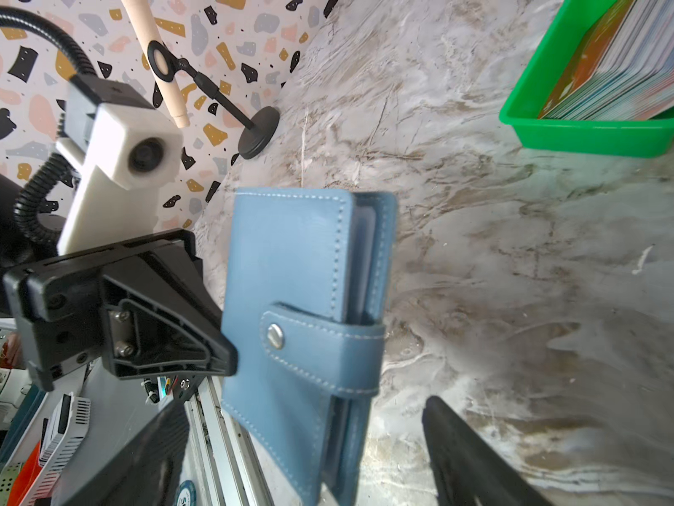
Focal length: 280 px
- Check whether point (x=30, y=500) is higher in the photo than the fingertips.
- No.
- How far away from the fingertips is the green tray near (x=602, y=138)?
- The fingertips are 0.240 m from the green tray near (x=602, y=138).
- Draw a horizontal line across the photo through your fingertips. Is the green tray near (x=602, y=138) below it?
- No.
